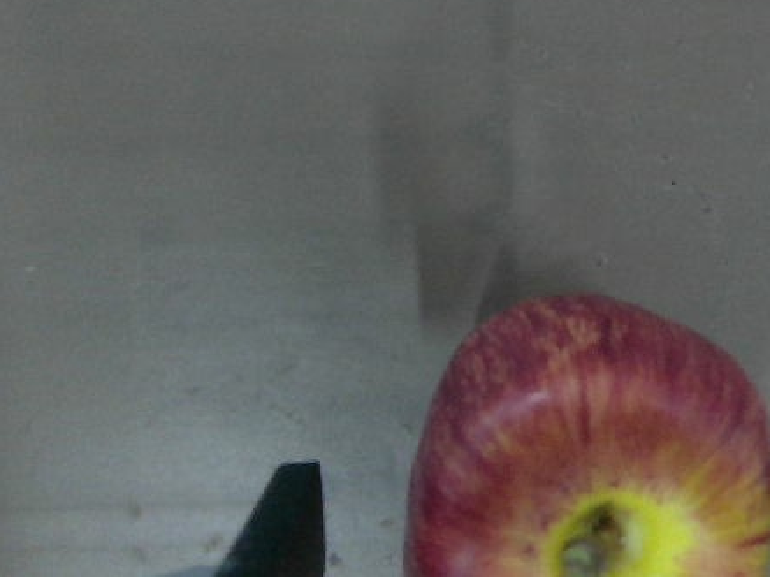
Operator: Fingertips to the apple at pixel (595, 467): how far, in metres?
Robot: About 0.039 metres.
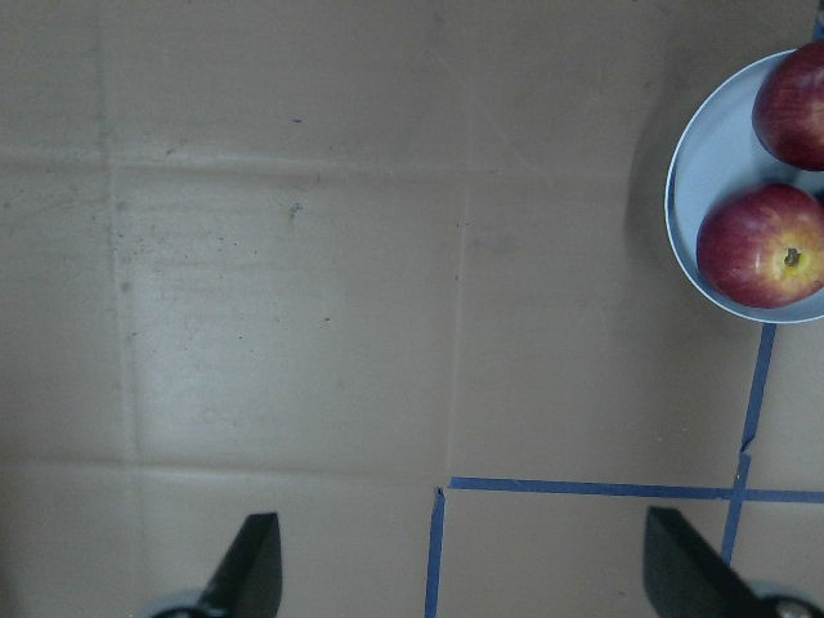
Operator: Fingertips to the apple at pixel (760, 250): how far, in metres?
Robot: About 0.294 metres.
